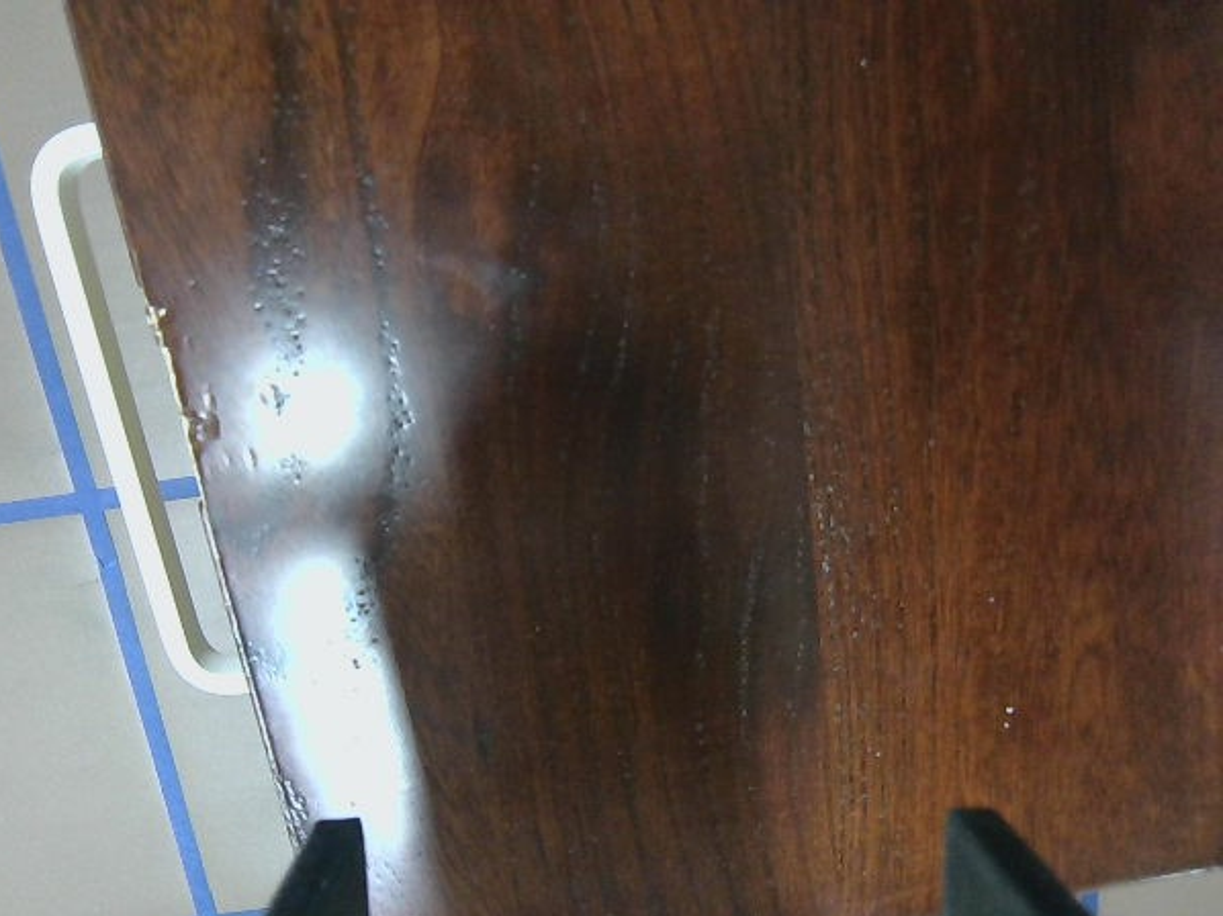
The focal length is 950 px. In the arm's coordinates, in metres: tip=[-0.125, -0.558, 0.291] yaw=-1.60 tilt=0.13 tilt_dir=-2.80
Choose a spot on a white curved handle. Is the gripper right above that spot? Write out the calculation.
White curved handle: pixel (70, 152)
Going straight down, the gripper lands at: (608, 640)
Offset right in the image: about -0.139 m
Offset up in the image: about 0.126 m
Image right, in the arm's axes = (cos(yaw), sin(yaw)) = (cos(-1.60), sin(-1.60)) = (-0.029, -1.000)
Image up, in the arm's axes = (-sin(yaw), cos(yaw)) = (1.000, -0.029)
Move = offset right * image right + offset up * image up = -0.139 * (-0.029, -1.000) + 0.126 * (1.000, -0.029) = (0.130, 0.135) m
Target = tip + move = (-0.125, -0.558) + (0.130, 0.135) = (0.005, -0.423) m
Length of the move = sqrt(0.130^2 + 0.135^2) = 0.187 m
Lined up (within 0.02 m)? 0.187 >= 0.02, so no
